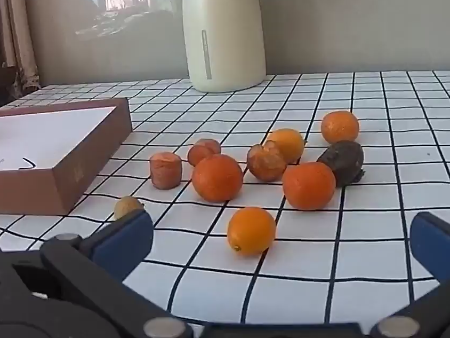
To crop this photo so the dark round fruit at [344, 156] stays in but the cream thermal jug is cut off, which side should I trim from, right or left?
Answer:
Left
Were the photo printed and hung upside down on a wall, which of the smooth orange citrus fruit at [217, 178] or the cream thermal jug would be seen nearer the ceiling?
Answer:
The smooth orange citrus fruit
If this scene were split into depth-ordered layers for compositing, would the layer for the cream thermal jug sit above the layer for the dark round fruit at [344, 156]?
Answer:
No
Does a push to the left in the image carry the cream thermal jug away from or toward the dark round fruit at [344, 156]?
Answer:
Away from
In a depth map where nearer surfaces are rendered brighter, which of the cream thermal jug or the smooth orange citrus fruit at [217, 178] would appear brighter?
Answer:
The smooth orange citrus fruit
